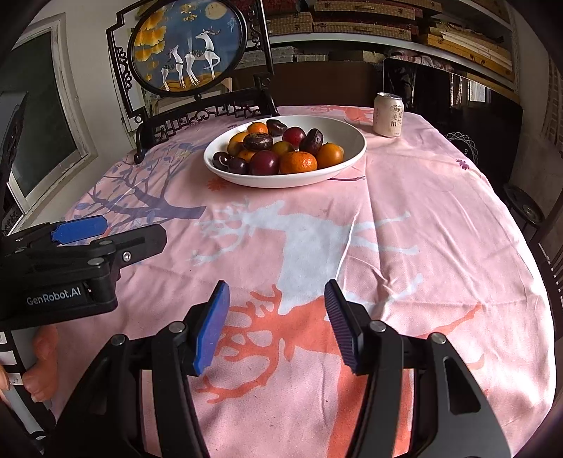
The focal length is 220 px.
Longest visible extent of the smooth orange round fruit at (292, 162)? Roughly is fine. 0.04 m.
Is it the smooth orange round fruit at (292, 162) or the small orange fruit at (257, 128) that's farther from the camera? The small orange fruit.
